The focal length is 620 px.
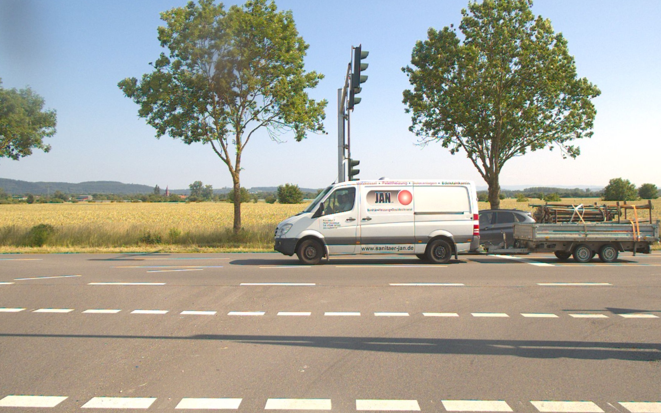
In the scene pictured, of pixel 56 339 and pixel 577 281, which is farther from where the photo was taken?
pixel 577 281

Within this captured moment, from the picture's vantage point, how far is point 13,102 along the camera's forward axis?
32.9m

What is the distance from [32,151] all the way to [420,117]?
2283 centimetres

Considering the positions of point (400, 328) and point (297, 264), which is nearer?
point (400, 328)

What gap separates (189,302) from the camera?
383 inches

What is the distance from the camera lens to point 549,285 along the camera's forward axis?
476 inches

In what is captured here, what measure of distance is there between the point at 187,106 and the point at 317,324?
90.7 ft

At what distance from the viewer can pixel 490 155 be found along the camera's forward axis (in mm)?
33382

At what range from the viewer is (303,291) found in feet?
36.8

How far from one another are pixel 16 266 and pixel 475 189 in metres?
12.9

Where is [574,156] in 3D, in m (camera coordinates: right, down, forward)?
(13.16, -2.55, 33.00)

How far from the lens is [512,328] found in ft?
25.6

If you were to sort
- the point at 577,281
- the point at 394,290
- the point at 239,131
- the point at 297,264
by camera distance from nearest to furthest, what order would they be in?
the point at 394,290
the point at 577,281
the point at 297,264
the point at 239,131

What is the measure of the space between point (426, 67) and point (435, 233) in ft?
55.0

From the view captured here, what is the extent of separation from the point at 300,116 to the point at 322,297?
928 inches

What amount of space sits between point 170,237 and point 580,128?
21655 millimetres

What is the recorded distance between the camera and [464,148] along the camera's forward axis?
3456cm

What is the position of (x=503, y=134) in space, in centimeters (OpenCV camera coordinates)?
(902, -357, 3203)

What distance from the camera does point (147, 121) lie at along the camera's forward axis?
31789 mm

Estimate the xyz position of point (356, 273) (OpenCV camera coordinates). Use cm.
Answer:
(61, 150, 1442)

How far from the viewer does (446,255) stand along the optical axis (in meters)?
17.3

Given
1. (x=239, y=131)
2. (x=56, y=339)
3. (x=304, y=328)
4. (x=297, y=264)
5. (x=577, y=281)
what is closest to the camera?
(x=56, y=339)
